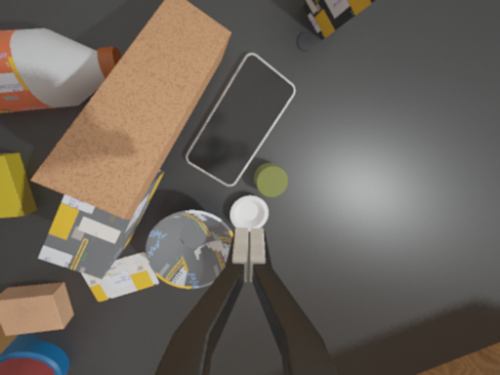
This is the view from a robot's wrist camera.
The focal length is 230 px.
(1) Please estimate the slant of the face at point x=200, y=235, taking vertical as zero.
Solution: 90 deg
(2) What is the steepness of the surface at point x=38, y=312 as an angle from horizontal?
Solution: 0 deg
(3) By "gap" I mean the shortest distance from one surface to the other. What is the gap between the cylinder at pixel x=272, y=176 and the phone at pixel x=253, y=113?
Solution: 0.6 in
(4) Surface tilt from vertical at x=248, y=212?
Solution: 90 deg
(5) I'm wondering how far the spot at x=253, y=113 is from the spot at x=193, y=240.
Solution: 7.2 in
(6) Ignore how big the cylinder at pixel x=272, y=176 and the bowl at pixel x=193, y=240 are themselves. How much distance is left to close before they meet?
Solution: 2.3 in
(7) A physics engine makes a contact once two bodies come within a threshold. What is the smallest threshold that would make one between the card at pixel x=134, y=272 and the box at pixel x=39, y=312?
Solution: 1.0 in
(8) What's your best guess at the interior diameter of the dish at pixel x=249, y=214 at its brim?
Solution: 1.6 in
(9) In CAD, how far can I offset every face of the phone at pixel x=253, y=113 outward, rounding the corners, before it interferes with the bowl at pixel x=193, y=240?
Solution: 1.7 in
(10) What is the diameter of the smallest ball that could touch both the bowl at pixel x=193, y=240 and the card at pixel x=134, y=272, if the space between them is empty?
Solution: 1.5 in
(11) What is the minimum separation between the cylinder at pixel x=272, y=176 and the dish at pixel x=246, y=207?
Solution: 0.3 in
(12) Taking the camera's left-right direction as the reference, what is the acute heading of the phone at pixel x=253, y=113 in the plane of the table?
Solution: 56 deg
